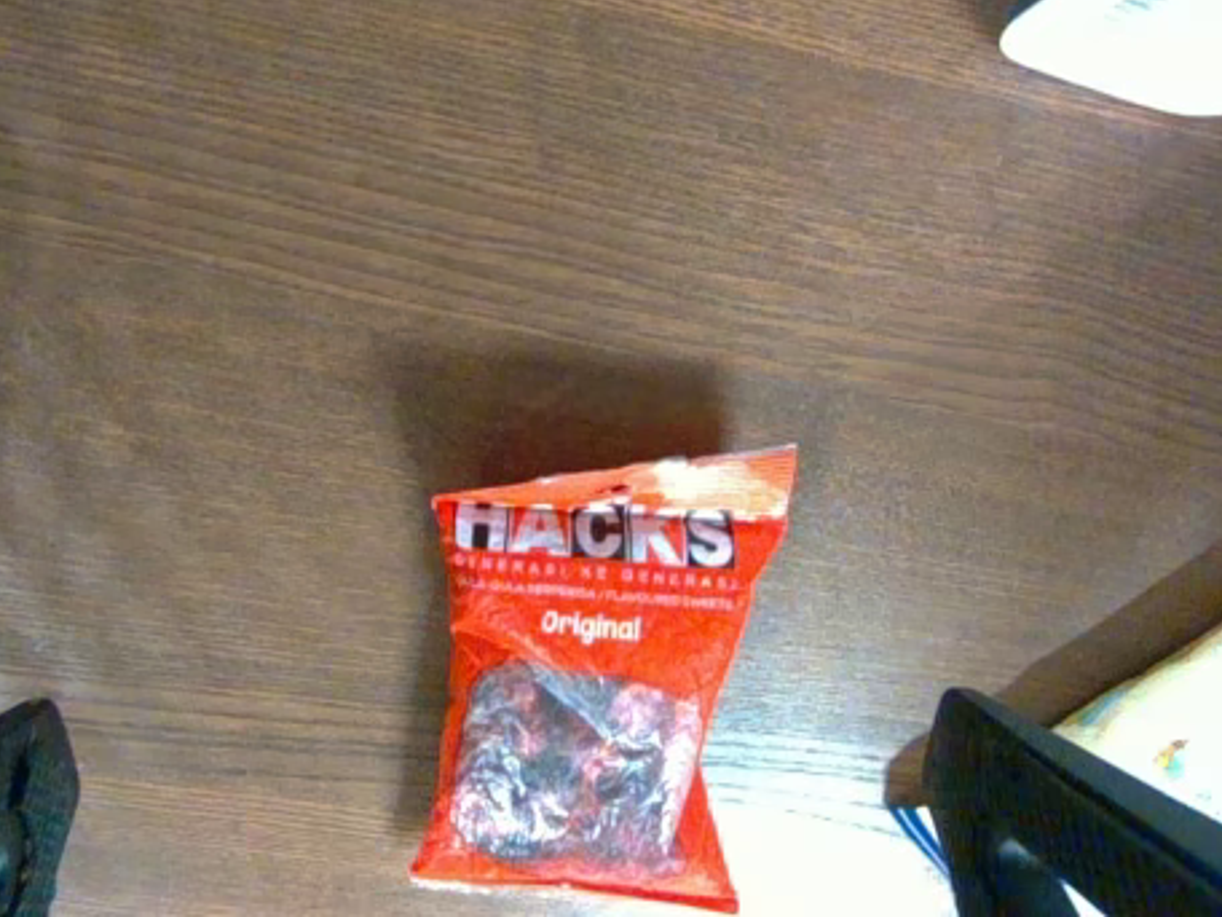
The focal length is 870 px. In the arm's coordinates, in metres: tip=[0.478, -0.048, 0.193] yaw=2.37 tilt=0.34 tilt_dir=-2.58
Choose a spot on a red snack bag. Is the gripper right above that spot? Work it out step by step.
Red snack bag: pixel (601, 559)
Going straight down, the gripper lands at: (454, 461)
Error right in the image ≈ 0.046 m
Error up in the image ≈ -0.027 m
Image right, in the arm's axes = (cos(yaw), sin(yaw)) = (cos(2.37), sin(2.37)) = (-0.717, 0.697)
Image up, in the arm's axes = (-sin(yaw), cos(yaw)) = (-0.697, -0.717)
Move = error right · image right + error up · image up = 0.046 · (-0.717, 0.697) + (-0.027) · (-0.697, -0.717) = (-0.014, 0.051) m
New position = tip + move = (0.478, -0.048) + (-0.014, 0.051) = (0.464, 0.003) m
Distance to move = √((-0.014)² + 0.051²) = 0.053 m
Lined up (within 0.02 m)? 0.053 ≥ 0.02, so no
